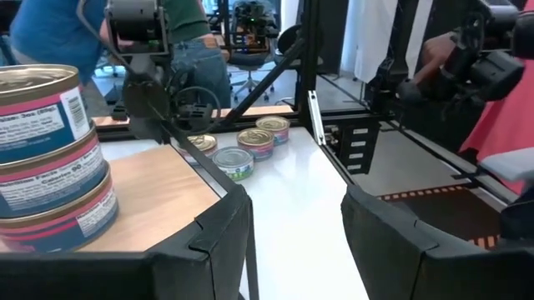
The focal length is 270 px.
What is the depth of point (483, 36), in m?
0.357
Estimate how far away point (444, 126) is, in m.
2.578
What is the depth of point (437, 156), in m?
2.489
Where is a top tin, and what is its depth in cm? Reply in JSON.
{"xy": [254, 137], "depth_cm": 63.1}
